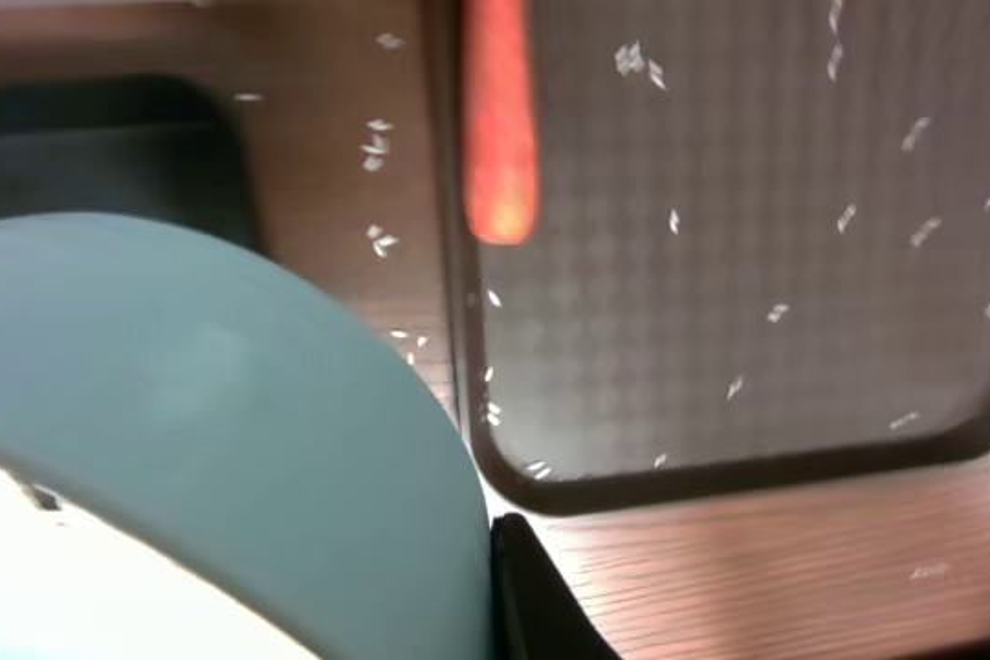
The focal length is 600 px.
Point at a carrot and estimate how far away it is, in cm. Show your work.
Location: (497, 72)
Edge pixels: (462, 123), (531, 121)
Span in the image = √((531 − 462)² + (123 − 121)²) = 69 px
Physical span ≈ 2.7 cm
Depth = focal length × physical span ÷ span in the image = 600 × 2.7 ÷ 69 = 23.5 cm
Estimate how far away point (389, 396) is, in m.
0.084
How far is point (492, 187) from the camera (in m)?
0.228
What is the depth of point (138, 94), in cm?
22.9
